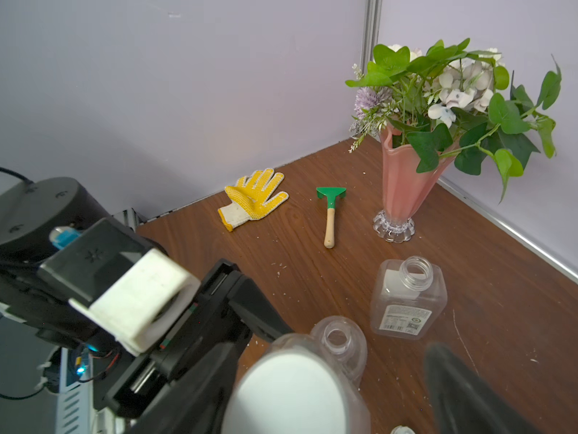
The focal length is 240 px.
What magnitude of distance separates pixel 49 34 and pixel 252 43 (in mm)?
333

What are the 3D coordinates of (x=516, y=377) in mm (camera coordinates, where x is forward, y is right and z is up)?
(330, 350, -231)

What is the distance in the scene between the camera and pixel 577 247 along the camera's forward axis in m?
0.393

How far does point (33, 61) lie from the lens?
1.486ft

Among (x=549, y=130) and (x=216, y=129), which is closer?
(x=549, y=130)

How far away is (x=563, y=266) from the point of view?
1.372 ft

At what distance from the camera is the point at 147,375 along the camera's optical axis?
0.161 m

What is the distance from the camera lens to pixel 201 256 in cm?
54.5

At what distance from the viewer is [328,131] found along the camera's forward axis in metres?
0.790

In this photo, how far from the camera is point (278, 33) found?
569 mm

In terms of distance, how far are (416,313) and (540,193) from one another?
1.224 ft

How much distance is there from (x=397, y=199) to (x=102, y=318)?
439mm

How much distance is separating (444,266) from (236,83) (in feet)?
1.967

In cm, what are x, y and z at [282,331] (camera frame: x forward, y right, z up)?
(17.3, -0.3, -7.6)

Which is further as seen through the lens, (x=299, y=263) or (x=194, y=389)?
(x=299, y=263)

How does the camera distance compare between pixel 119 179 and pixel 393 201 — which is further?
pixel 119 179

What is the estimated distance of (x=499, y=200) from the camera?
50.1cm
